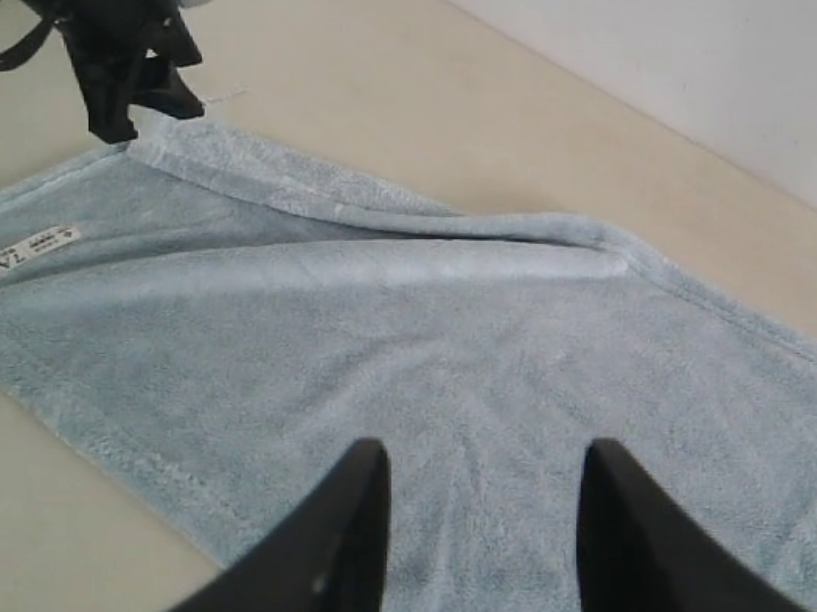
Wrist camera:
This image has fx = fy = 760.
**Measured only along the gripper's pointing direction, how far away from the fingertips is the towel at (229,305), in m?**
0.366

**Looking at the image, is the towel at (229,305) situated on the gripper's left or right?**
left

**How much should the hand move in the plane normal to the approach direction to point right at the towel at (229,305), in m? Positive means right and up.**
[-0.168, -0.113]

